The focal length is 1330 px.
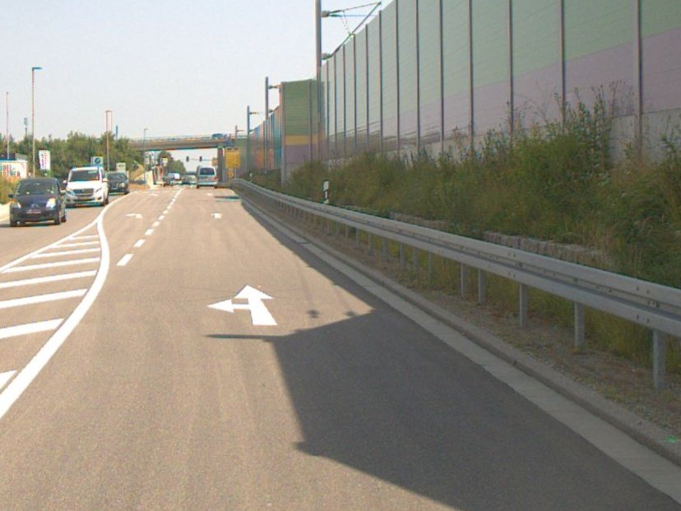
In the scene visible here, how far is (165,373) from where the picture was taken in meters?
10.2

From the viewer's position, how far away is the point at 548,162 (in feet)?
67.3

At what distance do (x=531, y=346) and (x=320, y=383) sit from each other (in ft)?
8.56

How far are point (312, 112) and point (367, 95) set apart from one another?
2737 cm

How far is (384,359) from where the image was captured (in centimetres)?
1141

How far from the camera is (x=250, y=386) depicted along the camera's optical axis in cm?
988

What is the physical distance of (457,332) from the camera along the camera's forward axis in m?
13.5

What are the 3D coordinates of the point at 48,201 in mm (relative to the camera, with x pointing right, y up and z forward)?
(-9941, 1747, 44636)

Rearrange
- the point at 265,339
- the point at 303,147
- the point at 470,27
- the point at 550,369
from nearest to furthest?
the point at 550,369, the point at 265,339, the point at 470,27, the point at 303,147

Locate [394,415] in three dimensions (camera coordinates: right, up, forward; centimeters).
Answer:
(35, -99, 879)

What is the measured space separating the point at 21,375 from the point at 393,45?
3326cm

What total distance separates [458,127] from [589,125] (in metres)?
11.9

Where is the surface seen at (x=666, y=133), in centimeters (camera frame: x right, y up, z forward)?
(372, 134, 1548)

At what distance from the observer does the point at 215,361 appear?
1098 centimetres

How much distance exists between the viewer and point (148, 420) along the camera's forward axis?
27.5ft

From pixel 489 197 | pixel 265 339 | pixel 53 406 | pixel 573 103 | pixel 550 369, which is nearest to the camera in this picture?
pixel 53 406

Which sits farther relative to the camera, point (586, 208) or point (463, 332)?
point (586, 208)

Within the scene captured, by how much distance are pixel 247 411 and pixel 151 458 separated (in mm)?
1577

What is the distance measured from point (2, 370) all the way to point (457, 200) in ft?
41.8

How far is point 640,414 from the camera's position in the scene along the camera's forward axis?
8.66 metres

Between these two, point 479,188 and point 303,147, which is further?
point 303,147

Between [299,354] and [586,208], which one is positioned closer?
[299,354]

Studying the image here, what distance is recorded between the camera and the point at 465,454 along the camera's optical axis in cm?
752
